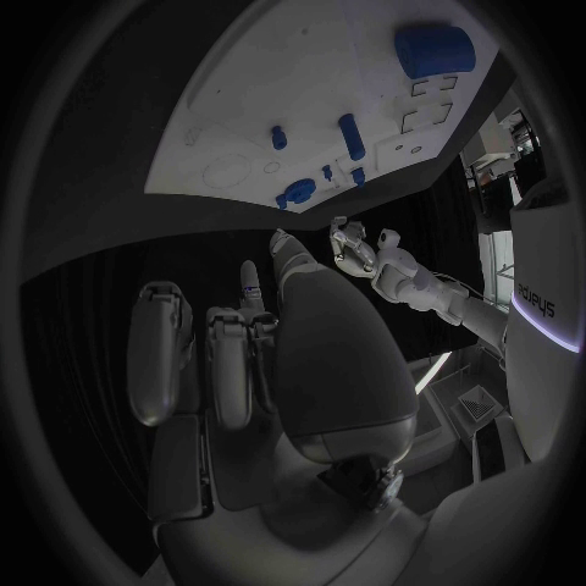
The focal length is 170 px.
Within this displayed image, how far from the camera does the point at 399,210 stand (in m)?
1.067

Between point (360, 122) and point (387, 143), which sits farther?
point (387, 143)

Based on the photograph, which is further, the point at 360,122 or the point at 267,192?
the point at 267,192

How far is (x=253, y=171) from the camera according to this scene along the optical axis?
0.196 m

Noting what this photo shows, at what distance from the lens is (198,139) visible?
0.363 ft

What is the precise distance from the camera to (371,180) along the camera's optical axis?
1.139ft

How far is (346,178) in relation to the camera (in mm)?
304

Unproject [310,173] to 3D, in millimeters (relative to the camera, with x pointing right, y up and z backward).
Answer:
(37, 163, -252)

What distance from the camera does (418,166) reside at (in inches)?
11.75

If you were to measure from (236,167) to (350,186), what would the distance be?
0.293 meters

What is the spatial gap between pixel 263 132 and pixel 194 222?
0.696ft

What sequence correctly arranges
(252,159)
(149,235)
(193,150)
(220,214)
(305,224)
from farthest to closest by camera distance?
(305,224) → (220,214) → (149,235) → (252,159) → (193,150)

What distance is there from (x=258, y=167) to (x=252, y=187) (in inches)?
1.78

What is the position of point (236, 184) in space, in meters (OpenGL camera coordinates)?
(-0.076, 0.125, -0.210)

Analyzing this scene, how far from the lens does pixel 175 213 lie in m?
0.205

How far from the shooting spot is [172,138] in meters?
0.095

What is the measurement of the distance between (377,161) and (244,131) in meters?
0.259

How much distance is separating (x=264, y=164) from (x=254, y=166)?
1.3 centimetres

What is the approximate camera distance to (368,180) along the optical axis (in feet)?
1.083

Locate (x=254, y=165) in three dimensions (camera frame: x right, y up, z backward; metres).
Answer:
(-0.044, 0.132, -0.184)

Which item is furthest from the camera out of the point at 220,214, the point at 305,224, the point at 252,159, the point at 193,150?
the point at 305,224

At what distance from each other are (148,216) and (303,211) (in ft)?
1.249

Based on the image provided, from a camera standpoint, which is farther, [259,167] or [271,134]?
[259,167]
